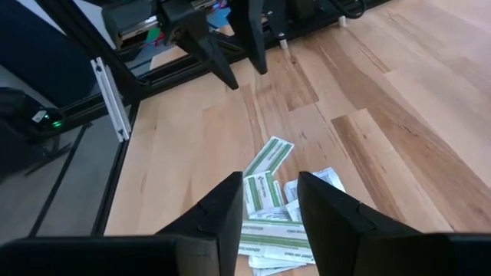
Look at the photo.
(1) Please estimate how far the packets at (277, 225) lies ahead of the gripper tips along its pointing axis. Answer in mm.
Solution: 98
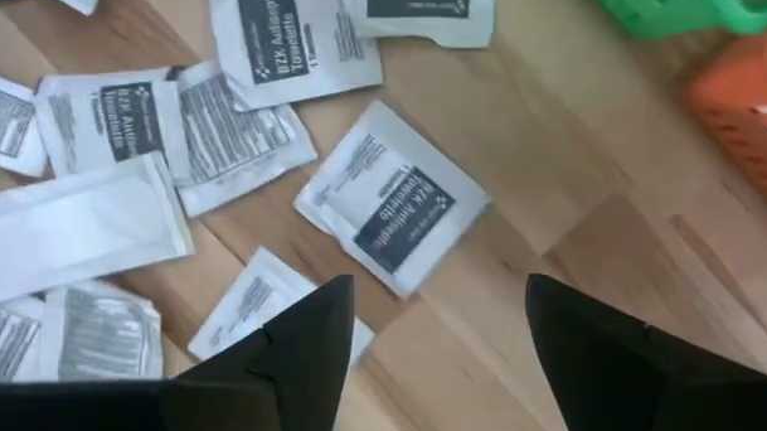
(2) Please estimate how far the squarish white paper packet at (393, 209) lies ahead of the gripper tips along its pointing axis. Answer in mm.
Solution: 50
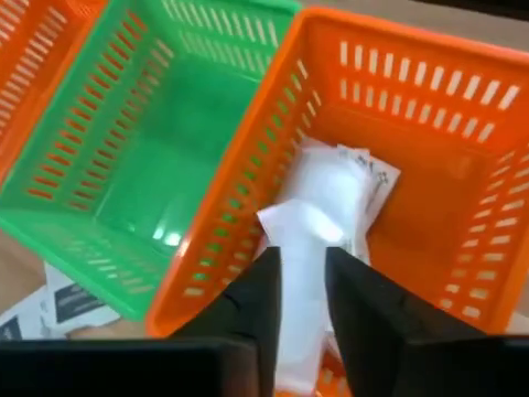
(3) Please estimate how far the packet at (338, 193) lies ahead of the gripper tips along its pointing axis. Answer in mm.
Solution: 57
